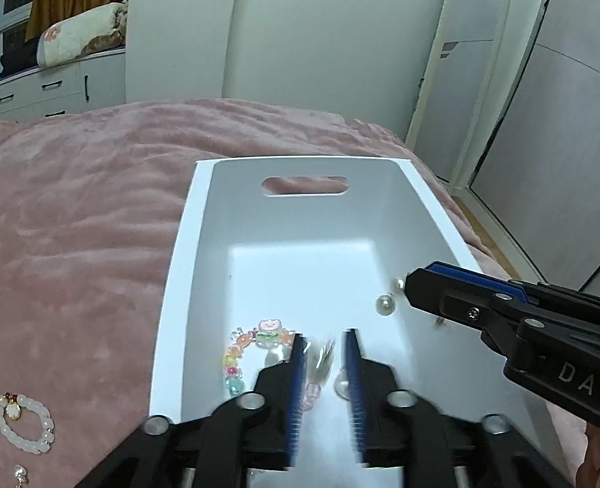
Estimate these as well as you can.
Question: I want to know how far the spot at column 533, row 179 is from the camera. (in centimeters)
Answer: approx. 117.4 centimetres

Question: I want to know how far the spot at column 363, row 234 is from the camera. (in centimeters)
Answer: approx. 31.1 centimetres

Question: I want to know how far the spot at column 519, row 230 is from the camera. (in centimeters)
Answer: approx. 128.2 centimetres

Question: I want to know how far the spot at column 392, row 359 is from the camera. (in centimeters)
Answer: approx. 22.8 centimetres

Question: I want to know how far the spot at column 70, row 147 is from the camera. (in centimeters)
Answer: approx. 40.5 centimetres

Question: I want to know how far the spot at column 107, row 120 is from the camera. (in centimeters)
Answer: approx. 47.9 centimetres

